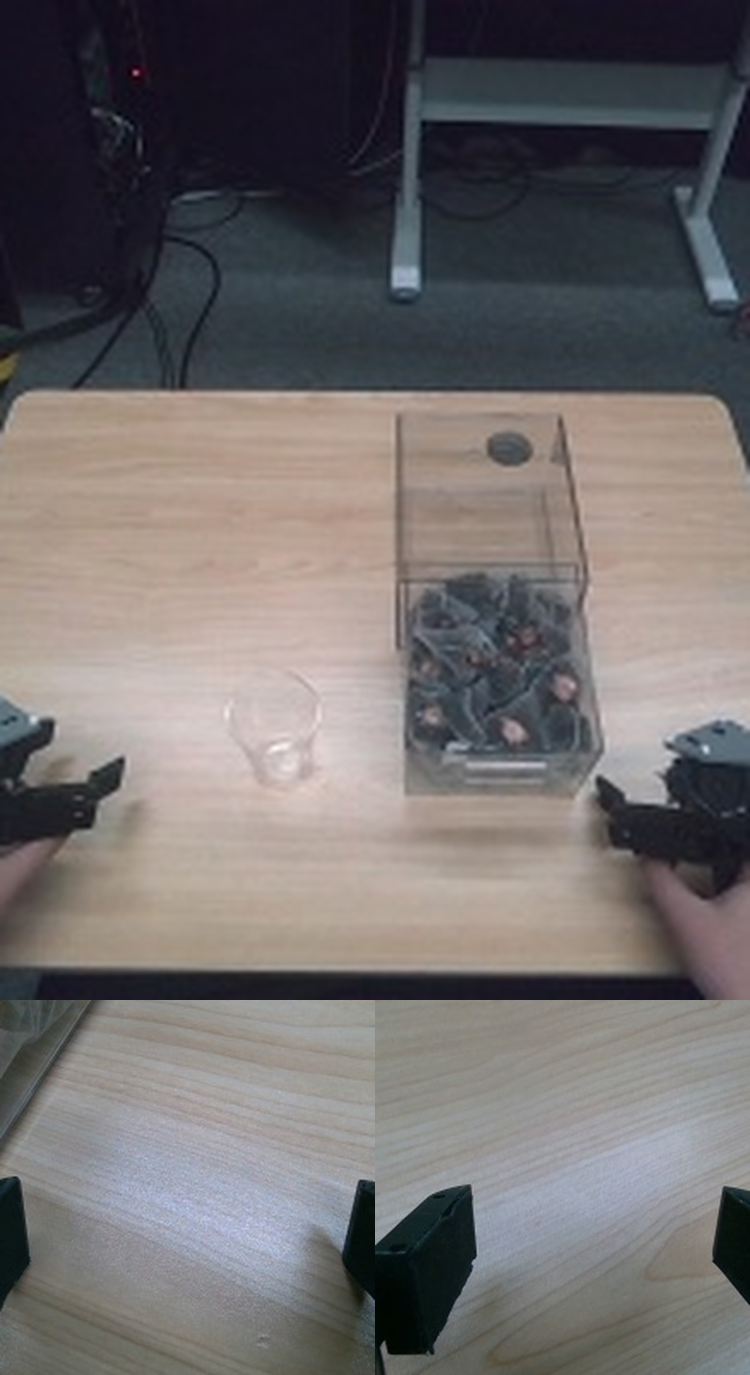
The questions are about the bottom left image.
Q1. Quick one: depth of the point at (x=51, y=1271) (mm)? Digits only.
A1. 94

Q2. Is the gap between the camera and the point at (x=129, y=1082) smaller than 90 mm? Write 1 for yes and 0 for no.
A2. 0

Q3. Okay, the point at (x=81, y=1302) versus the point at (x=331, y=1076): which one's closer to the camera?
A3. point at (x=81, y=1302)

